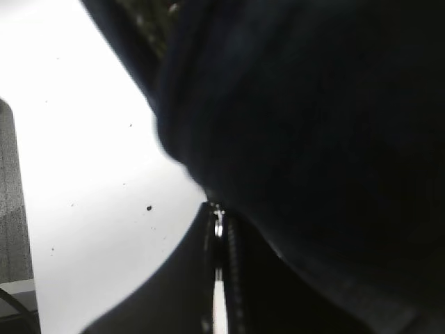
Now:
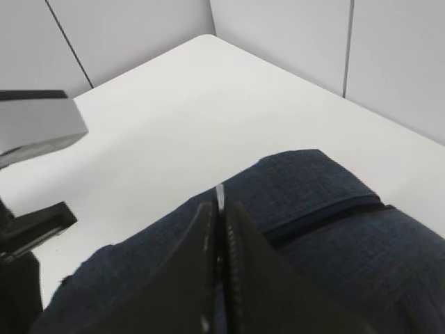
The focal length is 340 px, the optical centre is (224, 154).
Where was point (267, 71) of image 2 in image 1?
out of view
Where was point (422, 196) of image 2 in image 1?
out of view
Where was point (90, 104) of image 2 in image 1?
out of view
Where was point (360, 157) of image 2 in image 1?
out of view
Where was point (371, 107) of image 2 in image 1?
out of view
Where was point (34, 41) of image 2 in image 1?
out of view
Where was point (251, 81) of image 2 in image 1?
out of view
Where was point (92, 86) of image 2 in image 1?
out of view
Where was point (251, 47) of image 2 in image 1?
out of view
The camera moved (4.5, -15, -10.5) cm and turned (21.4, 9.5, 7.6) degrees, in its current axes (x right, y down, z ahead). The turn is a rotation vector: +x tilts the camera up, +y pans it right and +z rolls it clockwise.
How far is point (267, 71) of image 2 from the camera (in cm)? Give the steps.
In image 1: out of view, so can't triangulate
Depth: about 64.9 cm
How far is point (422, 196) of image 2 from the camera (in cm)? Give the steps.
In image 1: out of view, so can't triangulate
Depth: about 39.6 cm
